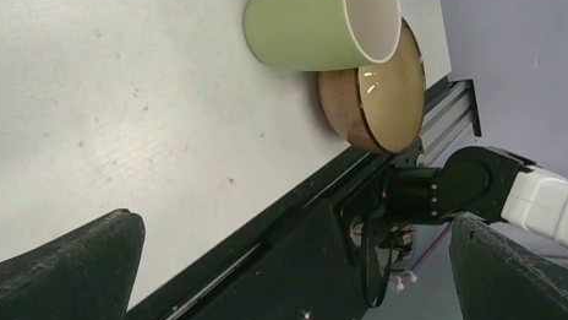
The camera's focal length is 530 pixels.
> In which direction and by how much should the end effector translate sideways to align with the pale green mug seen at [323, 17]? Give it in centimeters. Format: JSON Positive means right.
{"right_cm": 1.1}
> How far forward is the pale green mug seen at [323, 17], measured from the fingertips along where the gripper points? Give it in centimeters. Format: JSON
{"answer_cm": 22.4}
